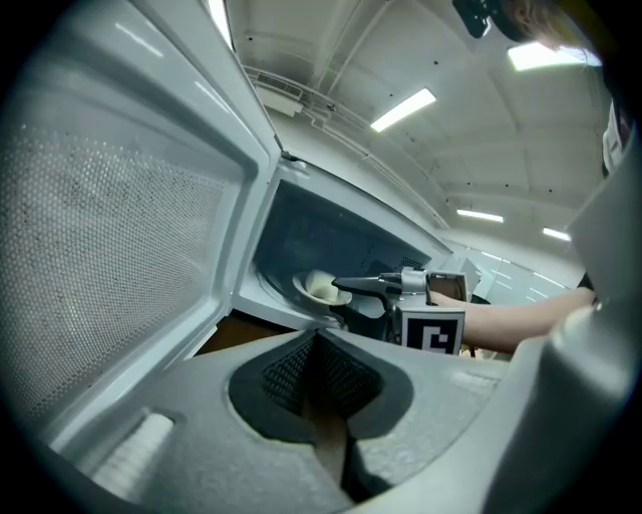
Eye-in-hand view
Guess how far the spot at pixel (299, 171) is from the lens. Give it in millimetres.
178 mm
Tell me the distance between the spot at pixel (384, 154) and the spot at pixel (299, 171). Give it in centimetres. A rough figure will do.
390 cm
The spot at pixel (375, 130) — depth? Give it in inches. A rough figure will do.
84 in
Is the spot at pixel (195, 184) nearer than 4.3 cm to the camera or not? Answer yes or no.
no
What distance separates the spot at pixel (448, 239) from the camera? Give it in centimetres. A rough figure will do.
417 cm
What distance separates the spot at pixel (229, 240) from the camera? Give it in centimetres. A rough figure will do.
14 cm
